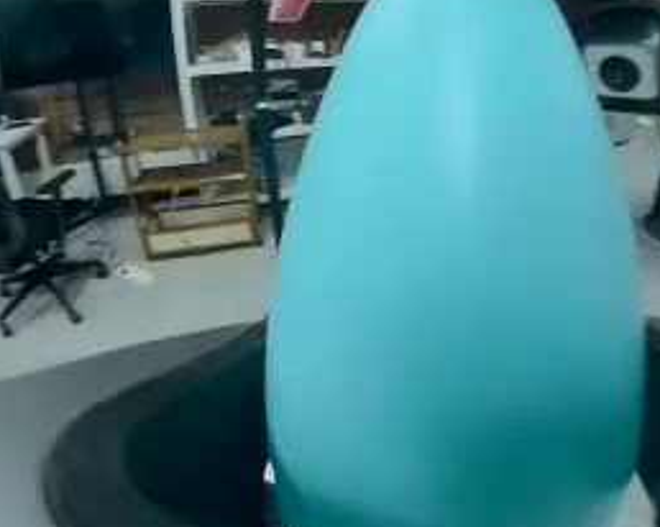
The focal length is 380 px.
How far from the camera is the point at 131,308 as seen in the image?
201.4 cm

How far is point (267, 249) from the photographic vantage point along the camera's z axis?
92.70 inches

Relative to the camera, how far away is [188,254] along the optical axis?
2361 millimetres

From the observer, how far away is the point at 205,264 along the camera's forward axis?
226.6cm

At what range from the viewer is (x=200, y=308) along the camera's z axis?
1984 mm

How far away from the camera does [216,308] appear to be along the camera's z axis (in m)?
1.970

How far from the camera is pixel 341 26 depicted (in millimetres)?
2572
